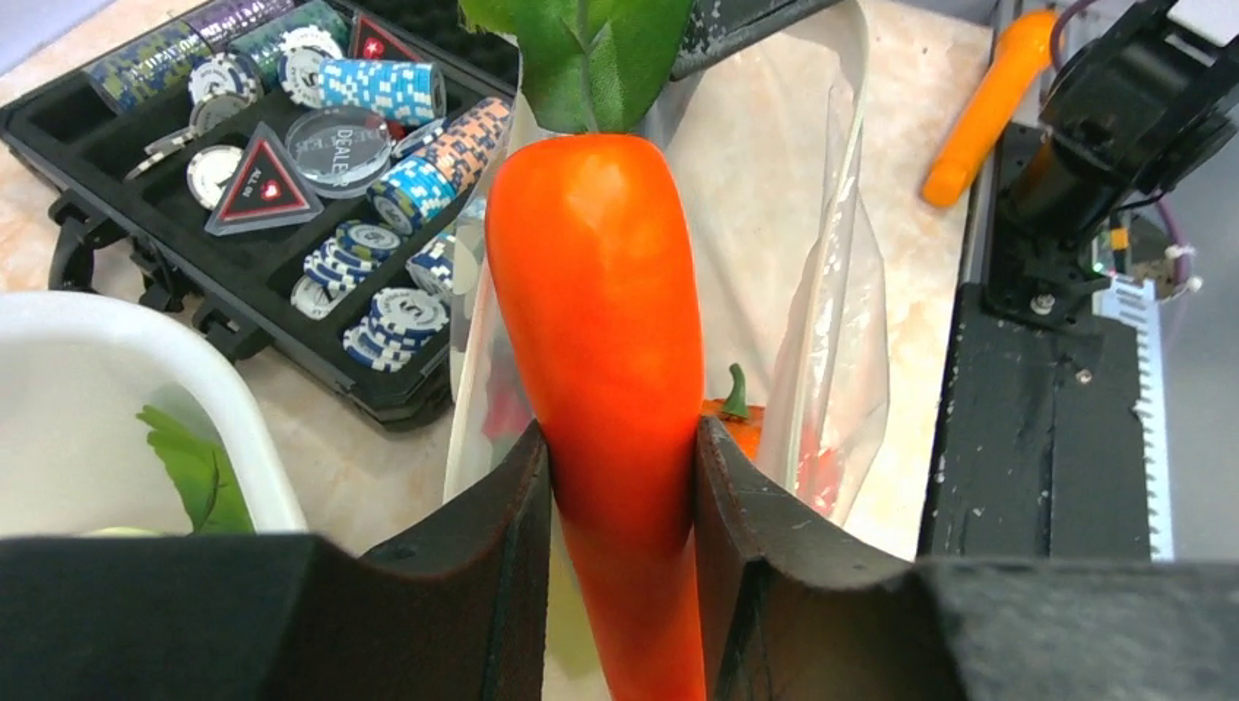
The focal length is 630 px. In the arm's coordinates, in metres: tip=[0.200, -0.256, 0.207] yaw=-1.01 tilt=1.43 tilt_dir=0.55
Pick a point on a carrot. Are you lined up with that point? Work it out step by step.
Carrot: pixel (586, 230)
Where the gripper would land, going straight down: (629, 432)
Offset right in the image ≈ -0.010 m
Offset up in the image ≈ 0.017 m
Image right, in the arm's axes = (cos(yaw), sin(yaw)) = (cos(-1.01), sin(-1.01)) = (0.532, -0.847)
Image up, in the arm's axes = (-sin(yaw), cos(yaw)) = (0.847, 0.532)
Move = offset right × image right + offset up × image up = -0.010 × (0.532, -0.847) + 0.017 × (0.847, 0.532) = (0.009, 0.018) m
New position = tip + move = (0.200, -0.256) + (0.009, 0.018) = (0.209, -0.238) m
Length of the move = √(0.009² + 0.018²) = 0.02012 m
Lined up (within 0.02 m)? 0.02012 ≥ 0.02, so no
